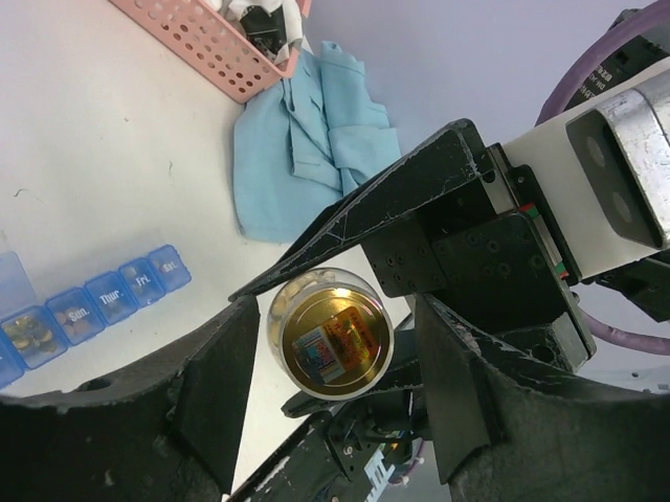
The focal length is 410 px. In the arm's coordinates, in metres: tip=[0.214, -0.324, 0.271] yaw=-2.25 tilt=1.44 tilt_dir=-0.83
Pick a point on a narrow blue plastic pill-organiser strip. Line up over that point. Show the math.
Narrow blue plastic pill-organiser strip: pixel (36, 334)
Going straight down, the gripper lands at: (334, 303)
Gap right in the image ≈ -0.043 m
Gap up in the image ≈ 0.029 m, after correcting for the viewing angle (in raw pixels, the point is below the landing spot)
Image right, in the arm's axes = (cos(yaw), sin(yaw)) = (cos(-2.25), sin(-2.25)) = (-0.628, -0.778)
Image up, in the arm's axes = (-sin(yaw), cos(yaw)) = (0.778, -0.628)
Move = gap right · image right + gap up · image up = -0.043 · (-0.628, -0.778) + 0.029 · (0.778, -0.628) = (0.050, 0.015) m
Target = tip + move = (0.214, -0.324) + (0.050, 0.015) = (0.264, -0.309) m
Distance to move = √(0.050² + 0.015²) = 0.052 m
Lined up already (within 0.02 m)? 0.052 ≥ 0.02, so no
